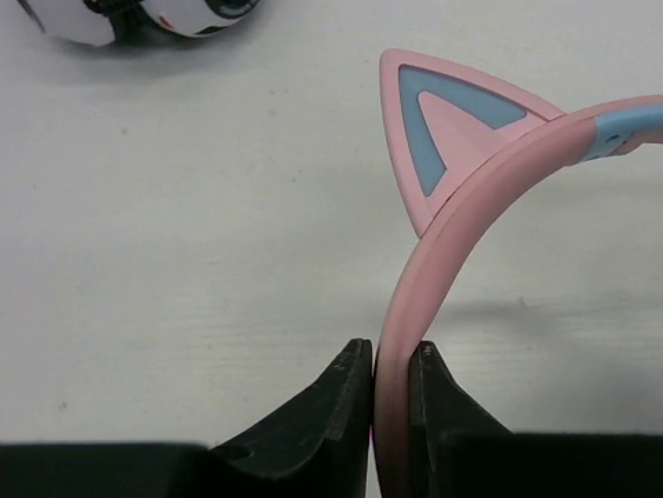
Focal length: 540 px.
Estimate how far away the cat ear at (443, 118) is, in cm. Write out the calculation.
Real span ≈ 4.1 cm
Edges: (386, 51), (482, 164)
Span in the image = √((482 - 386)² + (164 - 51)²) = 148 px
Depth = focal length × real span / span in the image = 540 × 4.1 / 148 = 15.0 cm
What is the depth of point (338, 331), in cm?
28.1
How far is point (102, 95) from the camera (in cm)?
30.7
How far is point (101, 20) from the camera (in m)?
0.270
